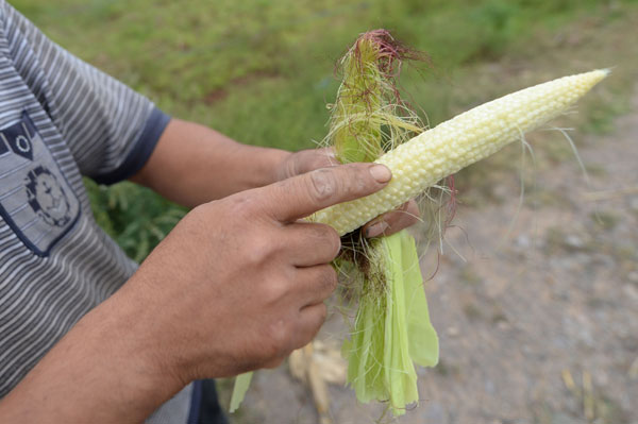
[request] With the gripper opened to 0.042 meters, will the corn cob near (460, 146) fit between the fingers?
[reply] yes
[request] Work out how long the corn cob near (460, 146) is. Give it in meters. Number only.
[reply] 0.180
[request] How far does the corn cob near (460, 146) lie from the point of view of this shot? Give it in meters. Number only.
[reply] 0.301
